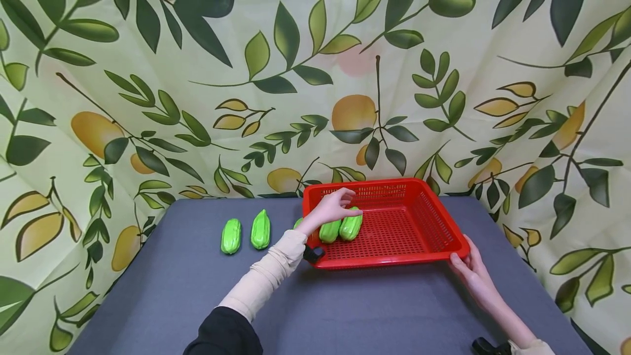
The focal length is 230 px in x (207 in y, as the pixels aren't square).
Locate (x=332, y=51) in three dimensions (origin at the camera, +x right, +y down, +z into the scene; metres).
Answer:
(0.034, -0.263, 0.428)

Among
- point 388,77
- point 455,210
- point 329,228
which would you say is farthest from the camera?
point 455,210

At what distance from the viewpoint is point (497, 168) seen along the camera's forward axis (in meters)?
0.659

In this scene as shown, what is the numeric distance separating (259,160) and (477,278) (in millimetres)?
575

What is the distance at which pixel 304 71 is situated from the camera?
45.2cm

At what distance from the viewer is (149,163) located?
643mm

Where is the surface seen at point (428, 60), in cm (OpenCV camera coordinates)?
(22.6, -25.8, 45.1)

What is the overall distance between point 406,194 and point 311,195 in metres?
0.284

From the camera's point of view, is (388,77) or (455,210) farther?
(455,210)

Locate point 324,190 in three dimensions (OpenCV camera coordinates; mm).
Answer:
(31, 40, 653)

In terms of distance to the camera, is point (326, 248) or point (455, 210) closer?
point (326, 248)

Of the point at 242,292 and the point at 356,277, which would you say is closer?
the point at 242,292

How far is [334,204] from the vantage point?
1.564 ft

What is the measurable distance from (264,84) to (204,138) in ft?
0.732

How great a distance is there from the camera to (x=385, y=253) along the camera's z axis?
1.919 feet

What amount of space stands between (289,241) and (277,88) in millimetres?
342

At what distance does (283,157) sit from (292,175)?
82 millimetres

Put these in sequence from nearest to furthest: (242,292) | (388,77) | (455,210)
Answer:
1. (242,292)
2. (388,77)
3. (455,210)

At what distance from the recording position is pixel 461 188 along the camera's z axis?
0.687 m

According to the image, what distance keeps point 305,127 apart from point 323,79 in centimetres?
13.2

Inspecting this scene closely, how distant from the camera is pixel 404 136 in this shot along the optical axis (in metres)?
0.598

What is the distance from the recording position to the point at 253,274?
372mm

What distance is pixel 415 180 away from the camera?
646mm
